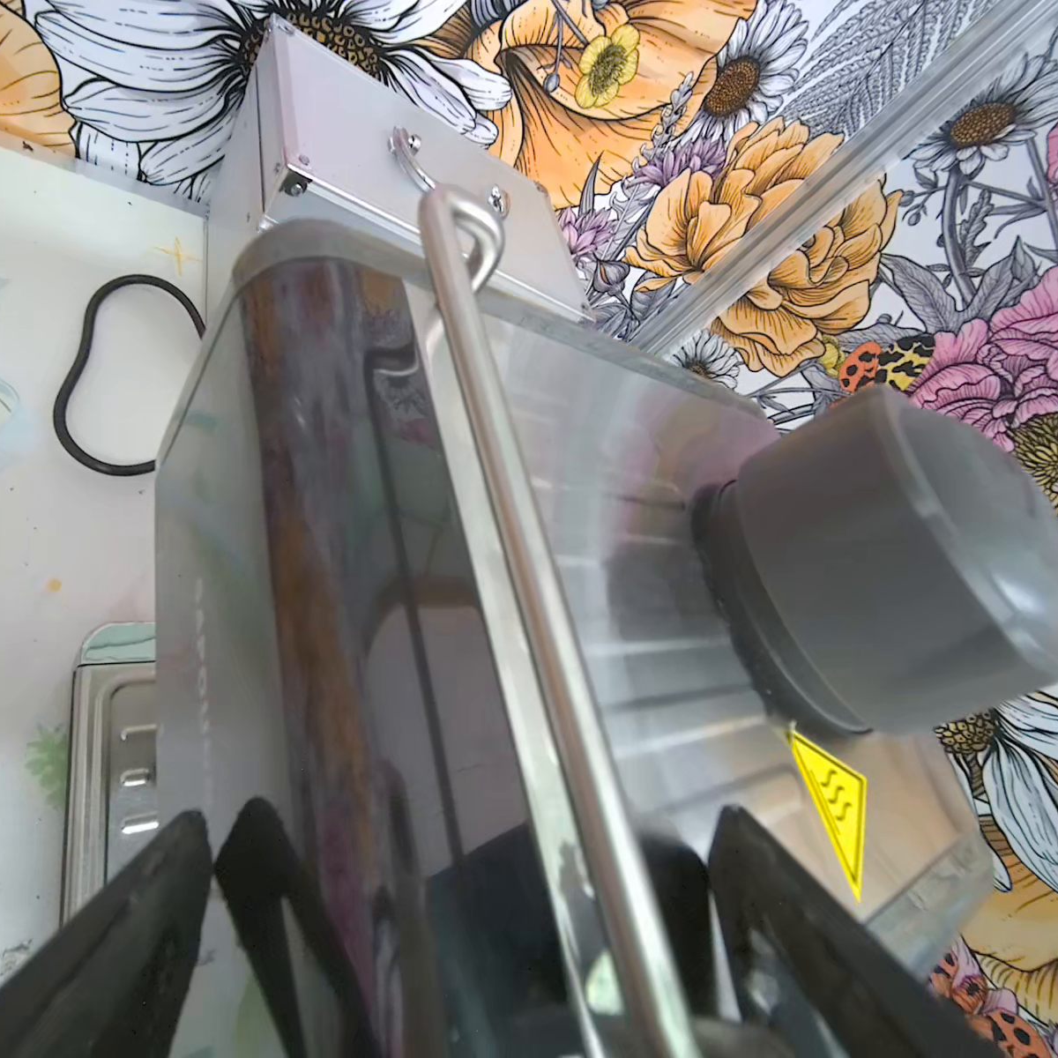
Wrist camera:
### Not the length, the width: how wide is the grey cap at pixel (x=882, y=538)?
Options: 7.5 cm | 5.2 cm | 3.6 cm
7.5 cm

